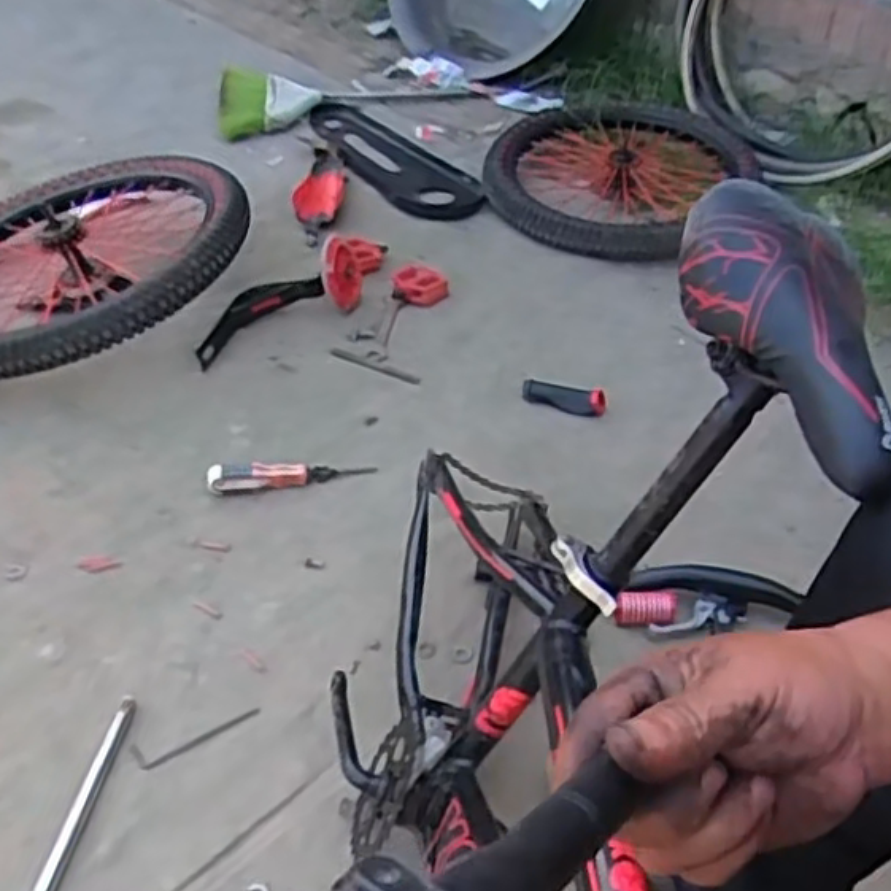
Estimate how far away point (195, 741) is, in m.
0.859
